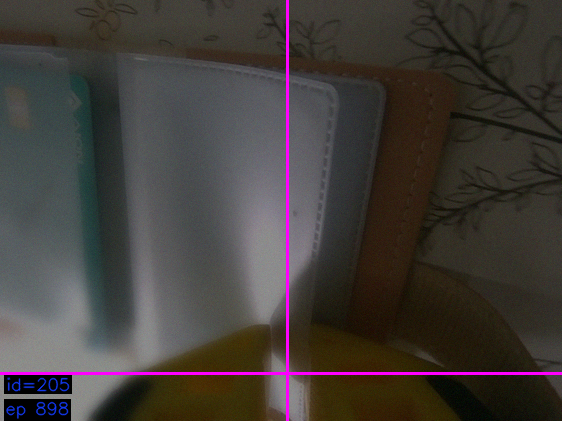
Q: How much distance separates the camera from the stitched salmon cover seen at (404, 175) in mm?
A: 73 millimetres.
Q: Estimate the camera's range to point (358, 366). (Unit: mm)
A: 71 millimetres.
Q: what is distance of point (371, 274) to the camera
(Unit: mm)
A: 81 millimetres.
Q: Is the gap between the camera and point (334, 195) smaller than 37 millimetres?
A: No.
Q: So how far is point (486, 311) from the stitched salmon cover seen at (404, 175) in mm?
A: 35 millimetres.
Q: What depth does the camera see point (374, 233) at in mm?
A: 78 millimetres.
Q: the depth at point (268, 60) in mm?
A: 77 millimetres.
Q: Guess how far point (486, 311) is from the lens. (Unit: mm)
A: 74 millimetres.
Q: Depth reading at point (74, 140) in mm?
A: 91 millimetres.
